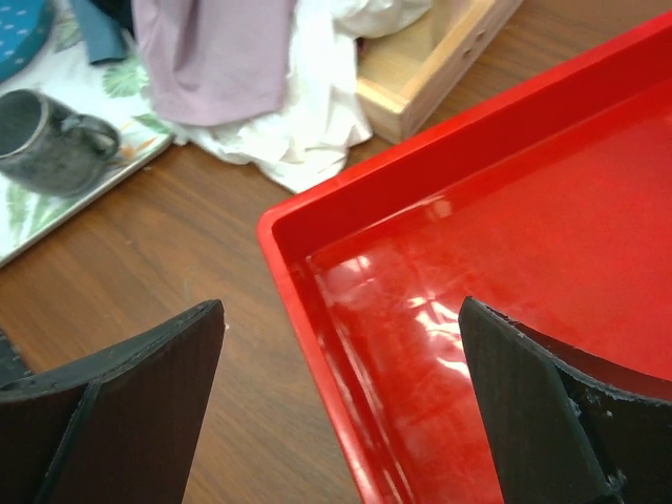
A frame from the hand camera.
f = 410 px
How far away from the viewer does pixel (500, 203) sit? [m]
0.365
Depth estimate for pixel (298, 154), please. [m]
0.398
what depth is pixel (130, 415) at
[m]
0.085
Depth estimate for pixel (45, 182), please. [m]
0.411
